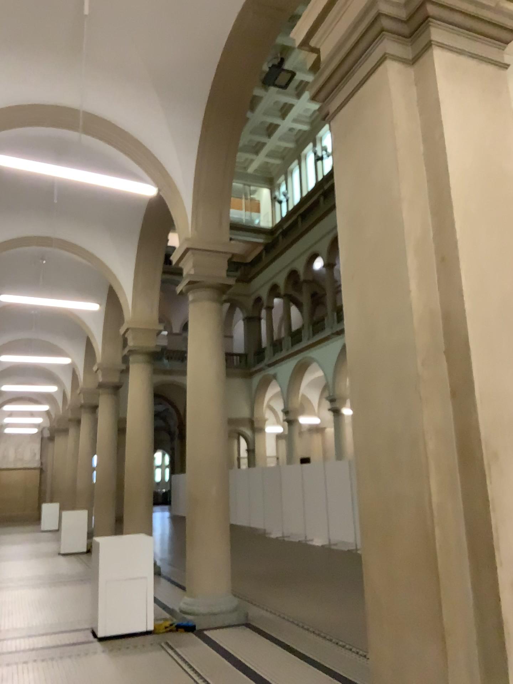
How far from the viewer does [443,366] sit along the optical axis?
2848 mm

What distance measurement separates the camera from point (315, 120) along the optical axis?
13.1 feet

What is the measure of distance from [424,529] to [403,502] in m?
0.20

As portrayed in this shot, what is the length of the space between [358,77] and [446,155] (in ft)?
2.83

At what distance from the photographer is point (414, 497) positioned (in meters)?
2.84

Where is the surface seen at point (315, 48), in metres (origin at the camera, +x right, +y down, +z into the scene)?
(0.40, -2.01, 3.95)

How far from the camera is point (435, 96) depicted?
10.4 feet

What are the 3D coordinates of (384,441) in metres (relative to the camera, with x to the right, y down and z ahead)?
(0.68, 0.54, 3.07)

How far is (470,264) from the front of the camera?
2.92m

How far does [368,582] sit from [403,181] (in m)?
2.16

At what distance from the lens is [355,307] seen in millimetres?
3379

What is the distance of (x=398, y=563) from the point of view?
2898 millimetres

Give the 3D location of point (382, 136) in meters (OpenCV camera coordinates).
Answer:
(0.71, -1.16, 3.26)

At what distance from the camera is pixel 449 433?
2758mm

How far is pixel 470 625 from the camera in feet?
8.42

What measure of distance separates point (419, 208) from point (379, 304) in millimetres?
559
